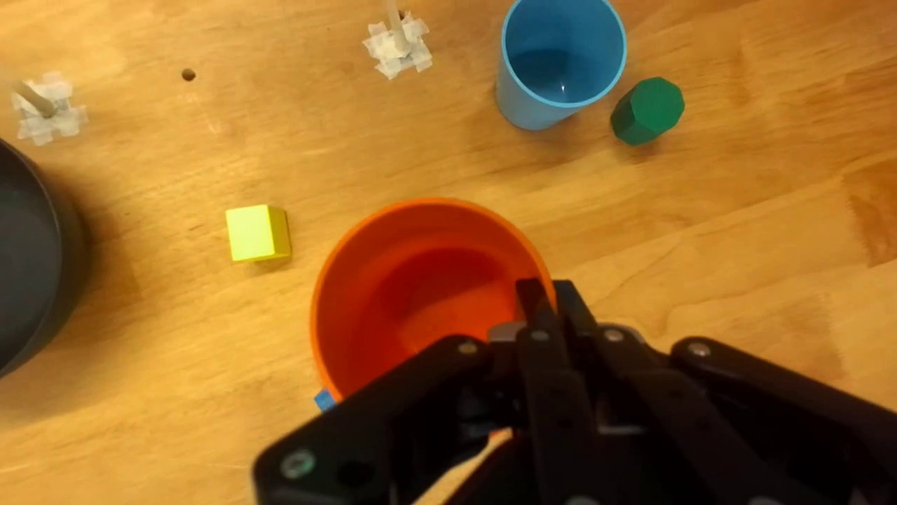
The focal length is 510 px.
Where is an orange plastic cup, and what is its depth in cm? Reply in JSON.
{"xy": [434, 288], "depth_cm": 21.9}
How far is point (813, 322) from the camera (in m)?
0.401
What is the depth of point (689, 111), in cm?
40.3
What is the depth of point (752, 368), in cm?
11.3
